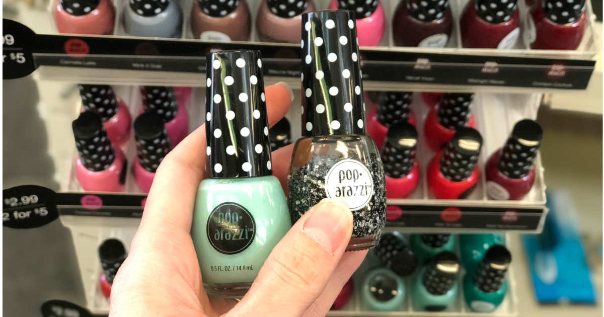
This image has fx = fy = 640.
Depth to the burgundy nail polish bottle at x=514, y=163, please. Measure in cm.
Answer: 46.2 cm.
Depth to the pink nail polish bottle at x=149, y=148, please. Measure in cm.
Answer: 46.3 cm.
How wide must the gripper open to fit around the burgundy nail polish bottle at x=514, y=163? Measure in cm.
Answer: 3.3 cm.
